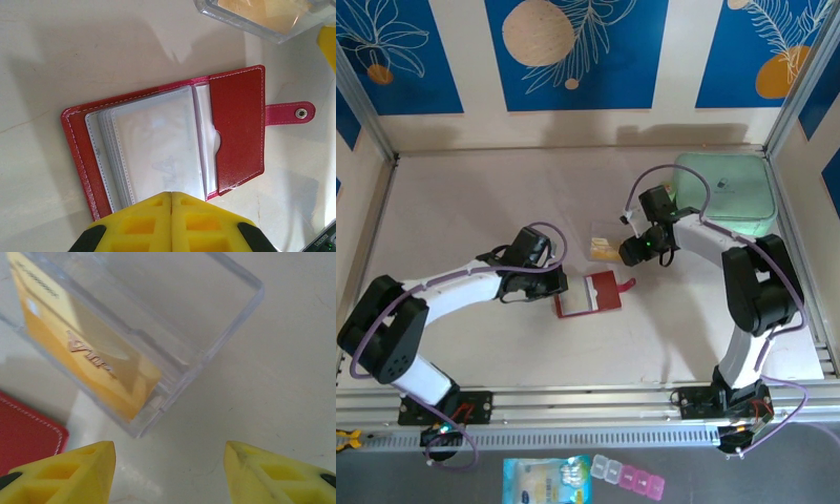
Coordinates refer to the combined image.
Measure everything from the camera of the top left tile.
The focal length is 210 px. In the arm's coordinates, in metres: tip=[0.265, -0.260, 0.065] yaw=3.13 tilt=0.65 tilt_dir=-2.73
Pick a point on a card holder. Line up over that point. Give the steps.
Card holder: pixel (236, 126)
Where the gripper would land: (136, 175)
Gap right in the image ≈ 0.092 m
Gap up in the image ≈ 0.018 m
Image right, in the arm's axes = (cos(yaw), sin(yaw)) = (cos(3.13), sin(3.13)) = (-1.000, 0.012)
Image up, in the arm's axes = (-sin(yaw), cos(yaw)) = (-0.012, -1.000)
Move = gap right × image right + gap up × image up = 0.092 × (-1.000, 0.012) + 0.018 × (-0.012, -1.000) = (-0.092, -0.017) m
New position = tip + move = (0.265, -0.260) + (-0.092, -0.017) = (0.173, -0.277) m
Length of the move = √((-0.092)² + (-0.017)²) = 0.094 m
Lined up before the move (within 0.02 m)? 0.094 ≥ 0.02, so no
